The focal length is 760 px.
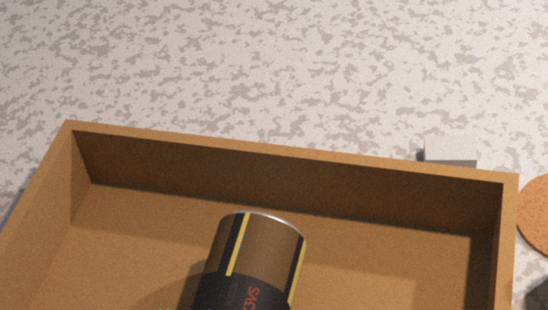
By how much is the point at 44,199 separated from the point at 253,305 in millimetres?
223

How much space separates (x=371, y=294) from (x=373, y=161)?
4.33 inches

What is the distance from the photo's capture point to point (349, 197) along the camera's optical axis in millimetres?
665

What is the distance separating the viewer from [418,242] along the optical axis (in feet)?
2.157

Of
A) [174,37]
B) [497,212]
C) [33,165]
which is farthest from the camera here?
[174,37]

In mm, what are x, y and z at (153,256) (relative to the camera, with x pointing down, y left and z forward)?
(90, 107, 677)

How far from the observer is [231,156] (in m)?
0.661

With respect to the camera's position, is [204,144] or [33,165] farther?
[33,165]

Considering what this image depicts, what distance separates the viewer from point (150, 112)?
0.800 meters

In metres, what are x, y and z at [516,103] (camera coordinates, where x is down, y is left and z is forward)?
(-0.051, -0.239, 0.754)

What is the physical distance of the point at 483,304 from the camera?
0.613 m

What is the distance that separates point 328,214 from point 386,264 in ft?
0.240

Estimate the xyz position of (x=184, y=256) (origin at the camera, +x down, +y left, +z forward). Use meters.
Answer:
(0.089, 0.079, 0.674)

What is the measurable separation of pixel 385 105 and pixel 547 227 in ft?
0.665

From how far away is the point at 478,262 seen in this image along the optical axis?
0.638 metres

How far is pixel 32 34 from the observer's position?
35.68 inches

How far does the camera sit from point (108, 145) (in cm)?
69.4

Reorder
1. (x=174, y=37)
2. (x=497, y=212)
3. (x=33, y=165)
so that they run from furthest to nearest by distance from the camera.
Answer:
(x=174, y=37) → (x=33, y=165) → (x=497, y=212)

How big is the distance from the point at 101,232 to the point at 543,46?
19.31 inches

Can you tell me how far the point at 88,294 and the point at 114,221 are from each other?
77 millimetres

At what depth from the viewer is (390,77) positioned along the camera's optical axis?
79.7 centimetres

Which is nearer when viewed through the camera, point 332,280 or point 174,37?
point 332,280
